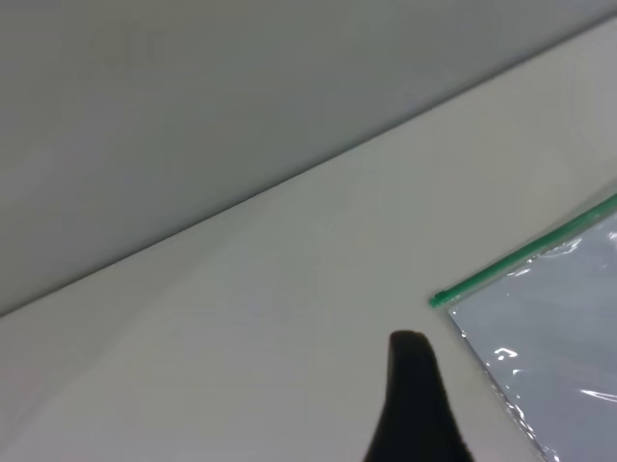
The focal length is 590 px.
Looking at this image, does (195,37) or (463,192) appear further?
(463,192)

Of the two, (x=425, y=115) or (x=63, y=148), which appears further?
(x=425, y=115)

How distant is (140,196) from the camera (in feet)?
1.98

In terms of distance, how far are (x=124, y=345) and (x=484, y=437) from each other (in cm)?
36.9

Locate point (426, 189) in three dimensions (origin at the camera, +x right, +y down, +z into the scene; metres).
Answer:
(0.126, -0.055, 0.665)

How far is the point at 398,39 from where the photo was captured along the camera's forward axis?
1.945 ft

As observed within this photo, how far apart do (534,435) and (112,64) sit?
1.591 ft

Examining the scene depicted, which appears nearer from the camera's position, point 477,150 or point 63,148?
point 63,148

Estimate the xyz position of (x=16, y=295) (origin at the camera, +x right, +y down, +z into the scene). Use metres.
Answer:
(-0.323, 0.062, 0.647)

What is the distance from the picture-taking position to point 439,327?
0.60 meters

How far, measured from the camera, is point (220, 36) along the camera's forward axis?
0.47 m

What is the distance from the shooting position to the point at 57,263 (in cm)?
63.5

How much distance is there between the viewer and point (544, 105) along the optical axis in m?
0.70

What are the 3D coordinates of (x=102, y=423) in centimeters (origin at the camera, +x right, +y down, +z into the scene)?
(-20.9, 18.4, 58.8)

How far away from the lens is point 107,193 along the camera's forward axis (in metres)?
0.58

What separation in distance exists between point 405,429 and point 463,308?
536 millimetres

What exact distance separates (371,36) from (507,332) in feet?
1.05

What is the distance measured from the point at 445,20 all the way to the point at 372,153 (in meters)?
0.16

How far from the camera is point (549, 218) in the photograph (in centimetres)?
63.9

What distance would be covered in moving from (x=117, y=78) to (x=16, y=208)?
16.6cm

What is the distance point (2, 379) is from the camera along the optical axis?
0.62m
